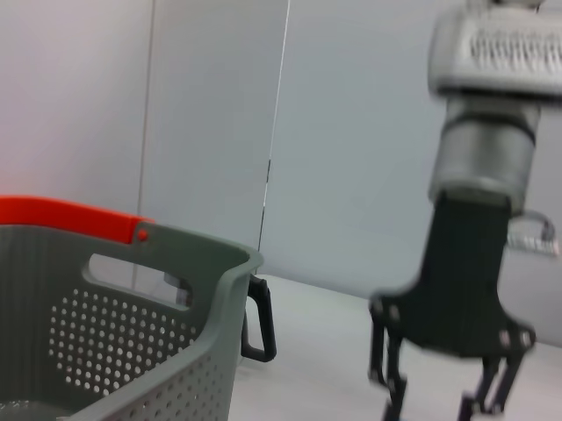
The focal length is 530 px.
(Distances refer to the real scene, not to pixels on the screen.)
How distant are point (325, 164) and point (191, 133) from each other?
0.29 metres

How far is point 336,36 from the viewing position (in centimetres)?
91.5

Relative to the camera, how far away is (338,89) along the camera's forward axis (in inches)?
36.36

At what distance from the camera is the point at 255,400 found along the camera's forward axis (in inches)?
21.76

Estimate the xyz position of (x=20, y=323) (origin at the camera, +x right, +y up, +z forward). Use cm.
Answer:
(-22.2, -9.5, 47.1)

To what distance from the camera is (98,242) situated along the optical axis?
0.45 meters

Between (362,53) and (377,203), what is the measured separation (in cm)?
25.4

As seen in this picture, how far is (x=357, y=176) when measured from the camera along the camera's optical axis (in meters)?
0.93

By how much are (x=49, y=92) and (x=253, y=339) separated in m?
0.38

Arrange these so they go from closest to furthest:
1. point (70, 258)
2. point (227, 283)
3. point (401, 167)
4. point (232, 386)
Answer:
point (227, 283) → point (232, 386) → point (70, 258) → point (401, 167)

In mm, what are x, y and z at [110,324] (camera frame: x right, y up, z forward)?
(-139, -93, 452)

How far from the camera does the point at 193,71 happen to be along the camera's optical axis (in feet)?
2.35

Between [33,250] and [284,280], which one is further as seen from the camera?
[284,280]

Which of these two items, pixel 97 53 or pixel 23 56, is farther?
pixel 97 53

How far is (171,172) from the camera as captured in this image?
70.9cm

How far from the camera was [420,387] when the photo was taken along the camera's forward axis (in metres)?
0.63

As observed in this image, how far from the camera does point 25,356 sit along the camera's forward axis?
0.48m

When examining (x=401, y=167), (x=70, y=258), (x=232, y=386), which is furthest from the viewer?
(x=401, y=167)

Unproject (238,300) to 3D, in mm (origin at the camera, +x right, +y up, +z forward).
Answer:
(-23, -55, 338)

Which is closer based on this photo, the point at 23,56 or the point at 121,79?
the point at 23,56

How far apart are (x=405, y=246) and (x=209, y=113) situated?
0.40 metres

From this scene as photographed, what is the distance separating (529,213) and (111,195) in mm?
616

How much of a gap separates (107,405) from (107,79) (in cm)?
41.5
